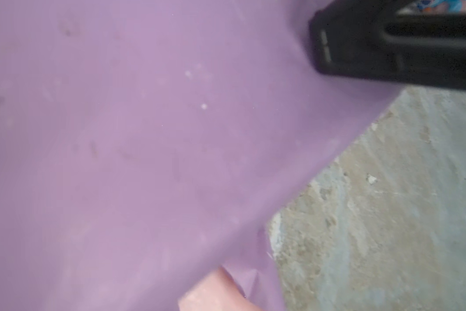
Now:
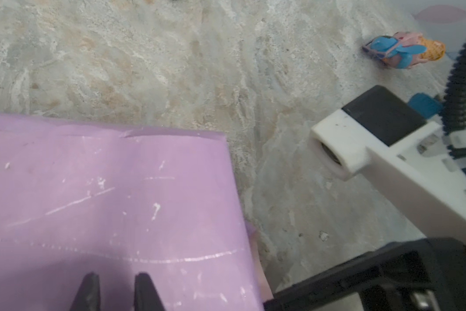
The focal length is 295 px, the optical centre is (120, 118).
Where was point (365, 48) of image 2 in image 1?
out of view
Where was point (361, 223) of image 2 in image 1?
[411, 172]
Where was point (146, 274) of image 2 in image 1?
moved
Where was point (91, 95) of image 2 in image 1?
out of view
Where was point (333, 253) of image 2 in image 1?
[383, 200]
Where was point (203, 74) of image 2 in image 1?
out of view
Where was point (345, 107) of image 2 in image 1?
moved
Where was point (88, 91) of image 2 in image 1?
out of view
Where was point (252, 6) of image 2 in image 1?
out of view
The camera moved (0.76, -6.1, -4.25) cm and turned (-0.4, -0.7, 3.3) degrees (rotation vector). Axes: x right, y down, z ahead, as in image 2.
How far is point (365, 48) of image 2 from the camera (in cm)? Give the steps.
Match in image 1: out of view, so can't triangulate
Depth by eye ≈ 34.9 cm
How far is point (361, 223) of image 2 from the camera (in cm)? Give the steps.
Match in image 1: (411, 172)
Lens distortion: small, but non-square pixels can throw off triangulation
Depth by eye ≈ 25.0 cm
